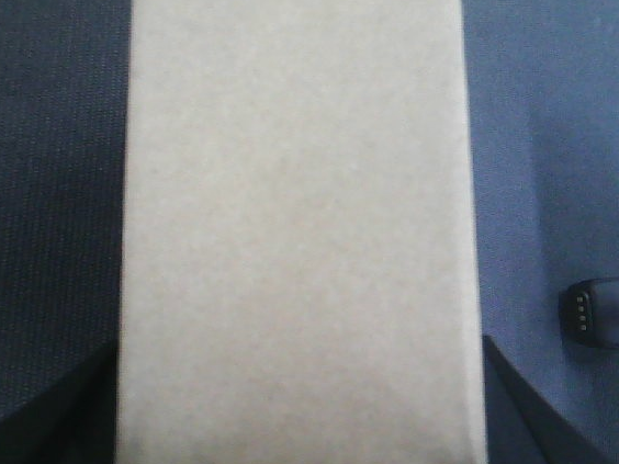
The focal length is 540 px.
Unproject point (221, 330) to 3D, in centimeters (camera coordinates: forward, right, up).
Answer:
(7.8, -1.3, -1.4)

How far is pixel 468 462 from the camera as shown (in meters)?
0.074

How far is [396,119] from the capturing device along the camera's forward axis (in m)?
0.083

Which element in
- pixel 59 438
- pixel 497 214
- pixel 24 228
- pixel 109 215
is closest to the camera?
pixel 59 438

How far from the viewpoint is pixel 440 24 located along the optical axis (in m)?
0.086

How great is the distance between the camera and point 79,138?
0.206 meters

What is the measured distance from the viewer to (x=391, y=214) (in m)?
0.080

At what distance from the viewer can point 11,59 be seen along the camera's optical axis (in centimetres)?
19.9

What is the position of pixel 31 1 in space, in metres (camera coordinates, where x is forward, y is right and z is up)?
(0.205, -0.107, 0.089)

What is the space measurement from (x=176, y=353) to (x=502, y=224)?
0.258 metres

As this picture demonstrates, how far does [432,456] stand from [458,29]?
63 millimetres

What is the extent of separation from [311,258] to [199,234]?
0.017m

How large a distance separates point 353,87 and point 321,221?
0.072 ft

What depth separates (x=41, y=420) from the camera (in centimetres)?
7.5

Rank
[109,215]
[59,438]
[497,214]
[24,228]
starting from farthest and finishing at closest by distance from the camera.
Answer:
[497,214]
[109,215]
[24,228]
[59,438]

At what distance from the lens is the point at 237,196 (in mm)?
82

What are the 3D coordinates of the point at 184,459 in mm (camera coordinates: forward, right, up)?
(73, -17, -30)

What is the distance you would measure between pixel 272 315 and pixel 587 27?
14.41 inches

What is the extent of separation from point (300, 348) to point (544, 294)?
26.3cm

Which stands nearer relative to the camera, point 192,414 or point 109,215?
point 192,414

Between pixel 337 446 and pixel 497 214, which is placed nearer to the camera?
pixel 337 446

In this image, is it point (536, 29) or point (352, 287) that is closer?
point (352, 287)

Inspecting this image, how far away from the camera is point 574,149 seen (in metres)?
0.339
